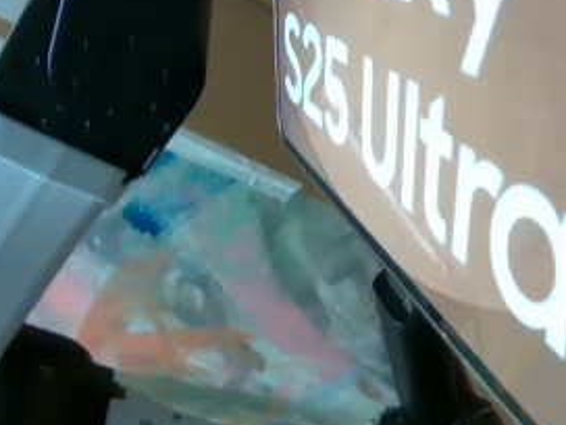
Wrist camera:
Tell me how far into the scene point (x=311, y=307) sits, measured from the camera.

1166 millimeters.

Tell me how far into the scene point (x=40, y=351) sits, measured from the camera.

393 millimeters.

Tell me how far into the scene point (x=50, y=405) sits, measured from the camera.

383 millimeters.

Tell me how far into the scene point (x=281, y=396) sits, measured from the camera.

1262 millimeters.

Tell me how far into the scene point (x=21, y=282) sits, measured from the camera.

293 millimeters.

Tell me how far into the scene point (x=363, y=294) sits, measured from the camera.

1164 millimeters.

